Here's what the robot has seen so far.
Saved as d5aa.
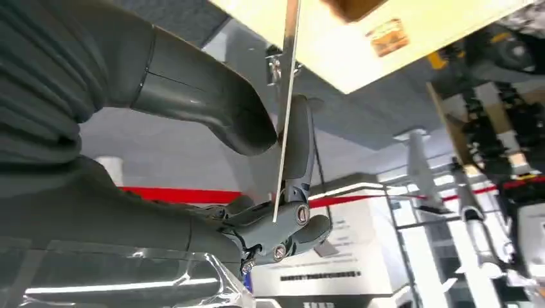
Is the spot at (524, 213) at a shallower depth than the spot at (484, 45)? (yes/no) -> no
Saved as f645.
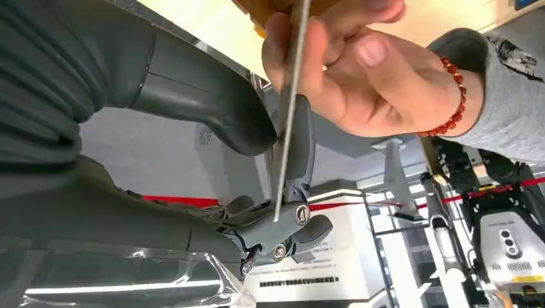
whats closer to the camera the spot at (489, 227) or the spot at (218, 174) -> the spot at (218, 174)
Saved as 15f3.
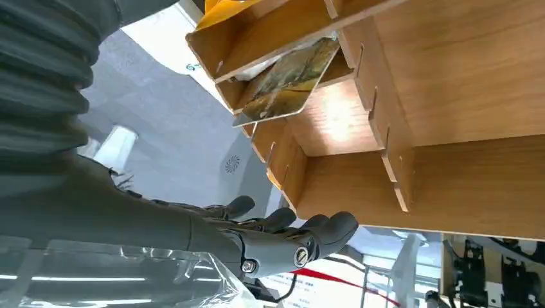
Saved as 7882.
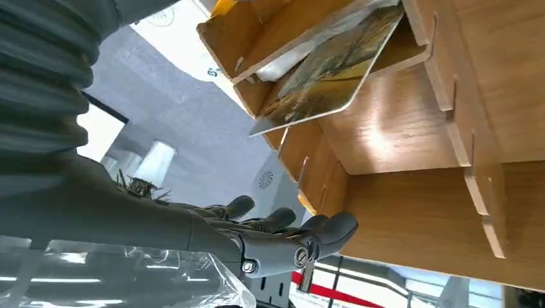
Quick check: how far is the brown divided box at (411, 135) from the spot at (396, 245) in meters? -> 0.07 meters
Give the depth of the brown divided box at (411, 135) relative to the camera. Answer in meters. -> 0.16 meters
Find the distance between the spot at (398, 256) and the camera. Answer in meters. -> 0.15 meters
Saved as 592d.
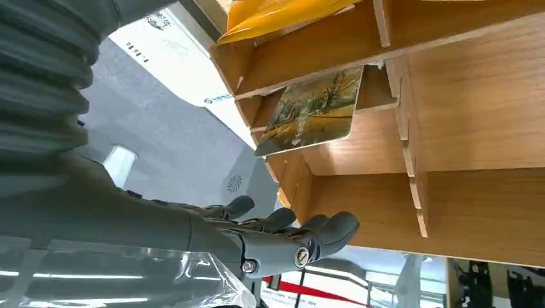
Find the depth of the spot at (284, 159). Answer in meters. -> 0.23 meters
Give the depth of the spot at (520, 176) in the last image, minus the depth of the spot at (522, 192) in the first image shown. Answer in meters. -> -1.26 meters
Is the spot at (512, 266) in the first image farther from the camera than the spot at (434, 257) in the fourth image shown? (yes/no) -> yes
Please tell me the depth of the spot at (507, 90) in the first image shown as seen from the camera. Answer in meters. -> 1.60 meters
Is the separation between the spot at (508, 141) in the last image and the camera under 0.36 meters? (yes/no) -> yes
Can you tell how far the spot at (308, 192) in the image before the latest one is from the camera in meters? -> 0.18 meters
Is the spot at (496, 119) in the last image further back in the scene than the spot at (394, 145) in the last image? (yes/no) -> no
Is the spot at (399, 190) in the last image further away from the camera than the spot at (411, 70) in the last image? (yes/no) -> yes
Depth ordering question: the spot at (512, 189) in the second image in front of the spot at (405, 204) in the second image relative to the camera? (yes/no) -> yes
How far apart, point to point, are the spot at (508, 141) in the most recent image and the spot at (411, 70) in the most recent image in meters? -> 0.08 meters
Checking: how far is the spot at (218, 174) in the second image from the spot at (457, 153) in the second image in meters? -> 1.40 meters
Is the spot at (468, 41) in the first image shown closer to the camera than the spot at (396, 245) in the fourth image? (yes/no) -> no
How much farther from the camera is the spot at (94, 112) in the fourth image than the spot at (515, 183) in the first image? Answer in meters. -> 1.11 meters
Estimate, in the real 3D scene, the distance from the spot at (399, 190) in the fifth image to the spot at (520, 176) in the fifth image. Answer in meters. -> 0.07 meters
